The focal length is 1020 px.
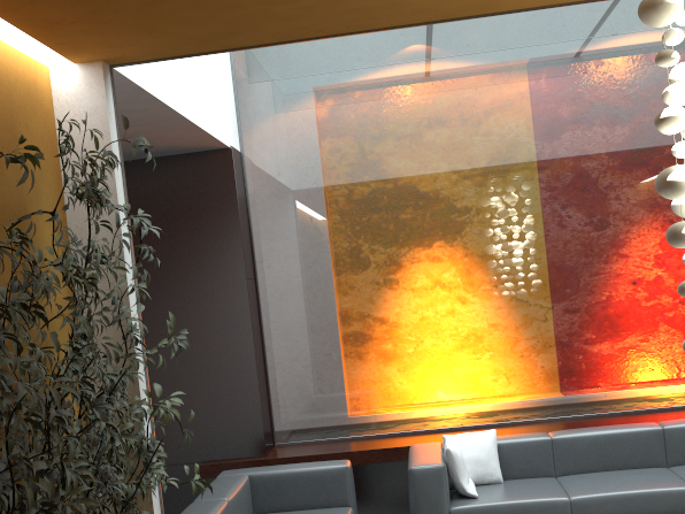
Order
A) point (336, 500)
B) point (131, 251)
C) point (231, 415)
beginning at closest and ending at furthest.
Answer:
1. point (131, 251)
2. point (336, 500)
3. point (231, 415)

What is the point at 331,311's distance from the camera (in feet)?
27.1

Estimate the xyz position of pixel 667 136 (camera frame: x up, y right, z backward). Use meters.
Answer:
(0.93, 2.53, -8.09)

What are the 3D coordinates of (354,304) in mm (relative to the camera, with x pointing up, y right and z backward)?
(-383, 97, -8249)

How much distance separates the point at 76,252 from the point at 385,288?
154 inches

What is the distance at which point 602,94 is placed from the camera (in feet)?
26.7

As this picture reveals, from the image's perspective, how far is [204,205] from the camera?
7.87m

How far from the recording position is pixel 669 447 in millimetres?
6980

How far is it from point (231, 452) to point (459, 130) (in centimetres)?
311

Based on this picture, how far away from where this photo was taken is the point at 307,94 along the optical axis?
8308 mm

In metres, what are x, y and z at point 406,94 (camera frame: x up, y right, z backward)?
(1.29, 0.51, -8.24)

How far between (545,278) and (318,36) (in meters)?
4.01

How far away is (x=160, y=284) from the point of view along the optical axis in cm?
788

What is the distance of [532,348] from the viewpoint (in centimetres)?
813

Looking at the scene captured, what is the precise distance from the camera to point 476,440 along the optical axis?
6.98 metres

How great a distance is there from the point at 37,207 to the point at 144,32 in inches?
34.0

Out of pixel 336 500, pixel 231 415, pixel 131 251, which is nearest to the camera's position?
pixel 131 251

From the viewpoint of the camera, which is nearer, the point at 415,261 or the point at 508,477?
the point at 508,477

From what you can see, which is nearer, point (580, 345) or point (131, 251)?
point (131, 251)

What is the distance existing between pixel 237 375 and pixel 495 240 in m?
2.31

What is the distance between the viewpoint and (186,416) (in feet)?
25.8

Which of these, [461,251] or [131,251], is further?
[461,251]

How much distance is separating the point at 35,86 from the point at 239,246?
3.47 meters
